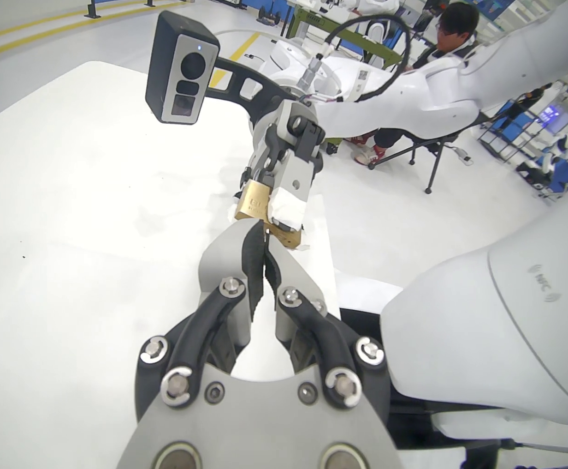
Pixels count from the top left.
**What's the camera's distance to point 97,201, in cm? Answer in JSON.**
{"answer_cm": 26.8}

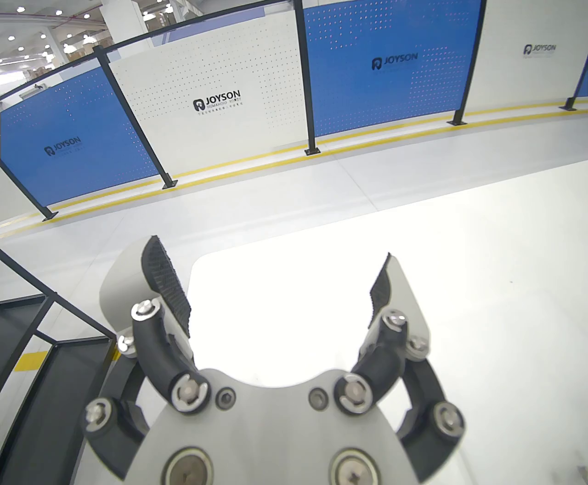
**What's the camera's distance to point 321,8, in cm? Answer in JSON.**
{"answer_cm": 136.6}

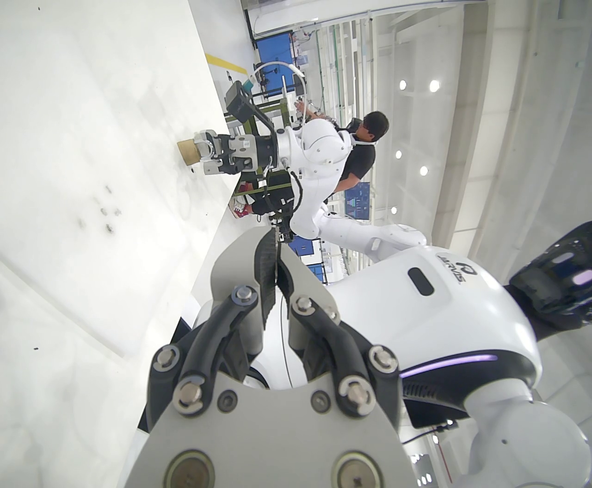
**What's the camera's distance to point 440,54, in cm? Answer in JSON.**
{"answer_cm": 319.3}

